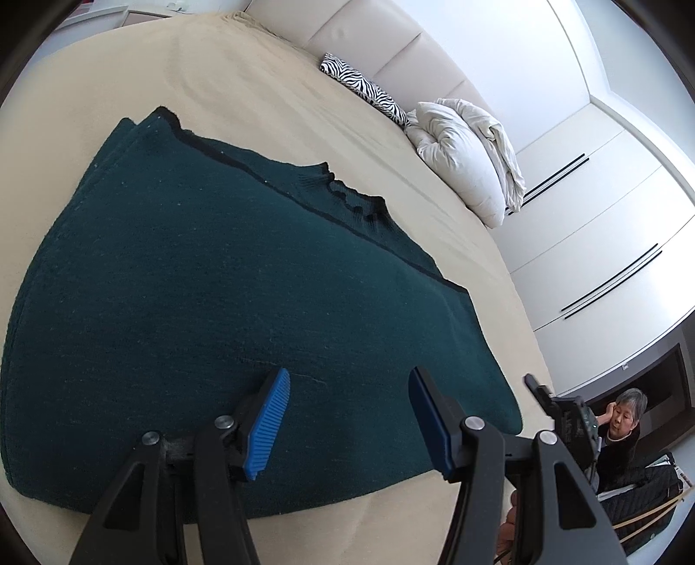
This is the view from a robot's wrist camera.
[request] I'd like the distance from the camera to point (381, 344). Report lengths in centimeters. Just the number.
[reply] 20.7
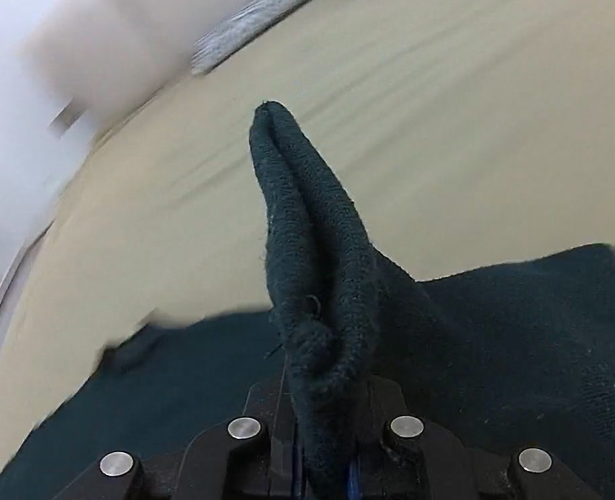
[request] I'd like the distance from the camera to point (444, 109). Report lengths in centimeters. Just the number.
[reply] 36.7
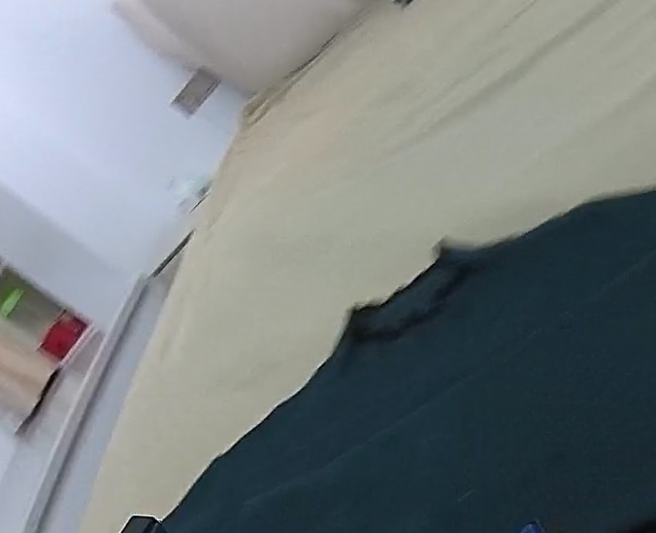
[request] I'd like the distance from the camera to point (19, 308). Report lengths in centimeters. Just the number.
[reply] 258.6
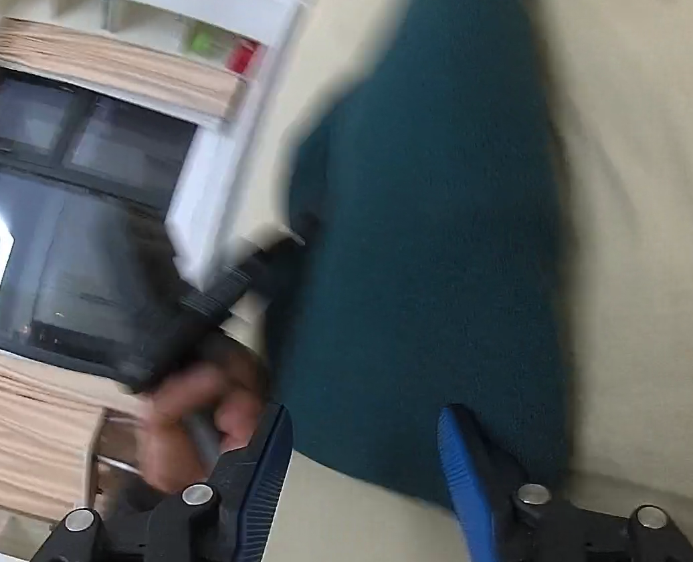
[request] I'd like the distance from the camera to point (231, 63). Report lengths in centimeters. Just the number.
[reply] 242.6
